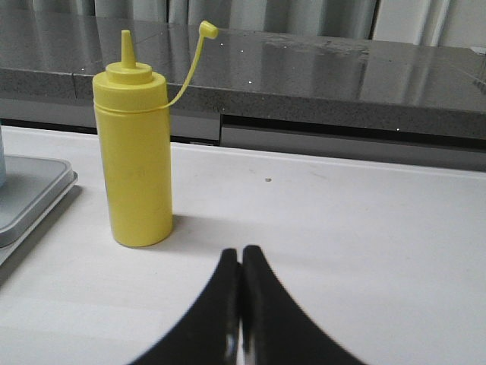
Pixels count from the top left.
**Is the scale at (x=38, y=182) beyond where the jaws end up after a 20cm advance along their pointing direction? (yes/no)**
yes

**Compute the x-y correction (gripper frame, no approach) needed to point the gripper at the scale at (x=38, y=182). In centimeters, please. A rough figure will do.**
left: 22cm and down: 8cm

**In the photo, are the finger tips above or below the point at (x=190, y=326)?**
above

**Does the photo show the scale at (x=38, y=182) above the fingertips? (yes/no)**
yes

